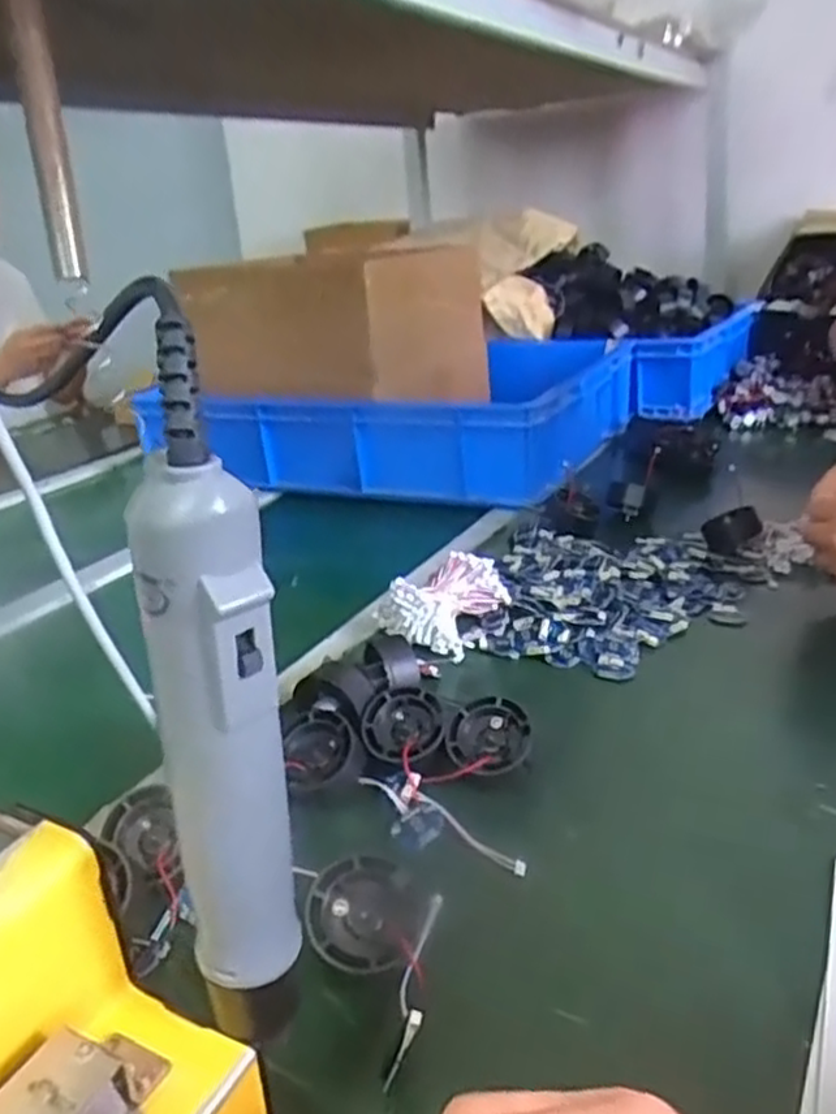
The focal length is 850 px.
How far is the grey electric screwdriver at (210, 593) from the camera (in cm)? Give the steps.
Edges: (151, 279), (268, 983)
Real span parallel to the image plane ≈ 19.6 cm
Apparent span = sqrt((268 - 151)^2 + (983 - 279)^2) = 714 px
Depth = focal length * real span / apparent span = 850 * 19.6 / 714 = 23.3 cm
